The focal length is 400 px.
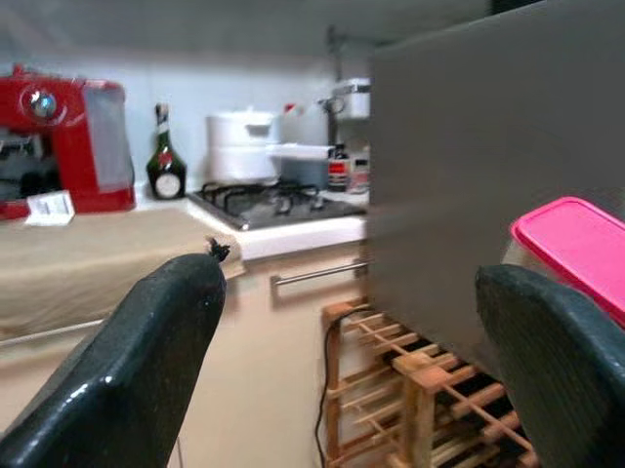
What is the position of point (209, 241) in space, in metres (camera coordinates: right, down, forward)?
(-0.164, 0.009, 0.612)

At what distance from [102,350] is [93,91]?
863 mm

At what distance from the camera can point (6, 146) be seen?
0.75m

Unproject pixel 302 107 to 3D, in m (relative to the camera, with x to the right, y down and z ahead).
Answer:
(-0.037, -0.343, 1.063)

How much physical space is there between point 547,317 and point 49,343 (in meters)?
0.61

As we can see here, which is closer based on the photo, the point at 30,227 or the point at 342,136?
the point at 30,227

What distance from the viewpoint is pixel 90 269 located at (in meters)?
0.52

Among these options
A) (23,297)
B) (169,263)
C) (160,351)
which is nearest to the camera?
(160,351)

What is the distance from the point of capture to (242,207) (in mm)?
805

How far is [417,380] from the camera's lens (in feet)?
1.75

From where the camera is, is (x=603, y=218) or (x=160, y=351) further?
(x=603, y=218)

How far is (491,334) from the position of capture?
95 millimetres

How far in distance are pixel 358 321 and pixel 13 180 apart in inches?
32.01

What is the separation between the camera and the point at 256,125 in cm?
90.5

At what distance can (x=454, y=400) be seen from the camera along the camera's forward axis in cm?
54.1

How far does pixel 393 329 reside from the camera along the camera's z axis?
68.9 centimetres

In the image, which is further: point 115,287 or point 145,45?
point 145,45

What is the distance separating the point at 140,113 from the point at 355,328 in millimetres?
751

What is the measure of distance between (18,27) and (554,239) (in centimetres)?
108.8

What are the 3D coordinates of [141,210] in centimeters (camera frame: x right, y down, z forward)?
(-39.0, -5.6, 88.2)

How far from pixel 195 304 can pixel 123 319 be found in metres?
0.02

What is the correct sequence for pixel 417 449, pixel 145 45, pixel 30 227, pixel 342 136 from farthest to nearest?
pixel 342 136, pixel 145 45, pixel 30 227, pixel 417 449

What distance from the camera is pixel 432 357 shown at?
2.023ft
